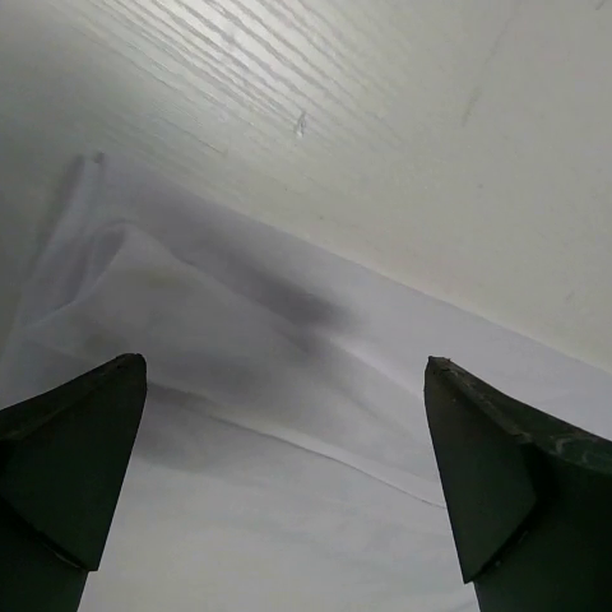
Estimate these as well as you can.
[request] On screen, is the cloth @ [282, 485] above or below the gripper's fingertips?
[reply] below
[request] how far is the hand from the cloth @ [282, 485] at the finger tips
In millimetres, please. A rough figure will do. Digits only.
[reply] 104
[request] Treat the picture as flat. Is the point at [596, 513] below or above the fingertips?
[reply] below
